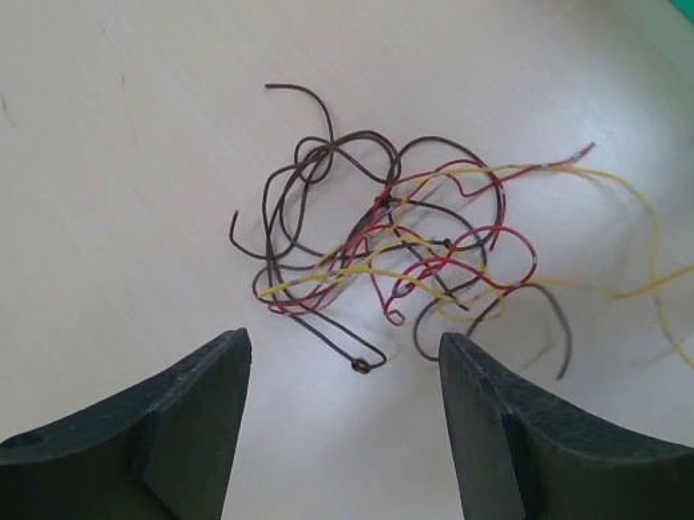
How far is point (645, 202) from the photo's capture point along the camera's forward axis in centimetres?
23.6

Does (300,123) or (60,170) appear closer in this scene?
(300,123)

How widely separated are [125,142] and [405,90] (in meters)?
0.16

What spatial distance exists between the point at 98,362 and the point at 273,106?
0.17 metres

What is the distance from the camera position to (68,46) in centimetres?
31.3

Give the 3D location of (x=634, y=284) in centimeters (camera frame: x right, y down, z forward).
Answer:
(13.1, 1.1, 23.3)

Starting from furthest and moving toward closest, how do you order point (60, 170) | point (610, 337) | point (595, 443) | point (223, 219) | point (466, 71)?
1. point (60, 170)
2. point (223, 219)
3. point (466, 71)
4. point (610, 337)
5. point (595, 443)

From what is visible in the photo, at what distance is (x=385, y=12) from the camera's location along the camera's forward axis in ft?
0.89

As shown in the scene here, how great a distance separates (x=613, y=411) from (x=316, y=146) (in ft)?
0.63

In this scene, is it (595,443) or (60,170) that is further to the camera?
(60,170)

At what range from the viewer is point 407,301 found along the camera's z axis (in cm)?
25.5

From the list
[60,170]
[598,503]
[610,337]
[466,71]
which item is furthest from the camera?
[60,170]

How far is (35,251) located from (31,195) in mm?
33

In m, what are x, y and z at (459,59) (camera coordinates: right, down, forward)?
(0.056, -0.099, 0.262)

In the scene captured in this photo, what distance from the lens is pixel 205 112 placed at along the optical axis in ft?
0.95

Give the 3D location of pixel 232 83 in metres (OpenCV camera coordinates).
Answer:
(-0.062, -0.095, 0.288)

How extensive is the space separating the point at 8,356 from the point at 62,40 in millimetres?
186

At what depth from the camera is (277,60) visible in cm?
28.3

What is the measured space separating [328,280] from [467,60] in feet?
0.42

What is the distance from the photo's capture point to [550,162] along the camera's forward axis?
247 millimetres

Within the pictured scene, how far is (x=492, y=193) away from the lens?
0.25 meters

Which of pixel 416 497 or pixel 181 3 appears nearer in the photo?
pixel 416 497

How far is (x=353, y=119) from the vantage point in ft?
0.89
